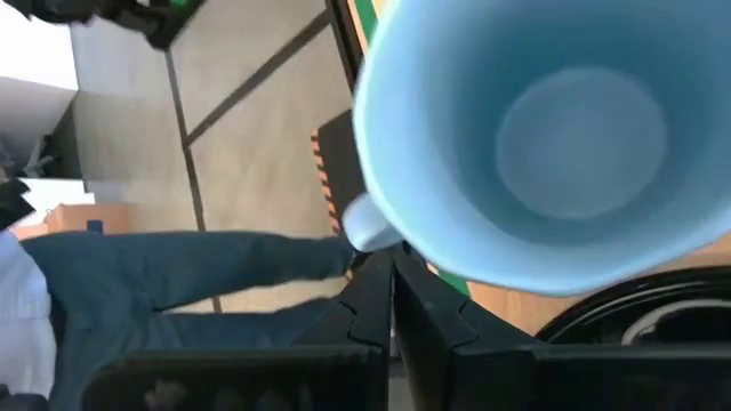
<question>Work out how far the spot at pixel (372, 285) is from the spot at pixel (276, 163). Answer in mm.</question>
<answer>about 1506 mm</answer>
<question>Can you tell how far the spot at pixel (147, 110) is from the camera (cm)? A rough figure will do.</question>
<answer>about 232 cm</answer>
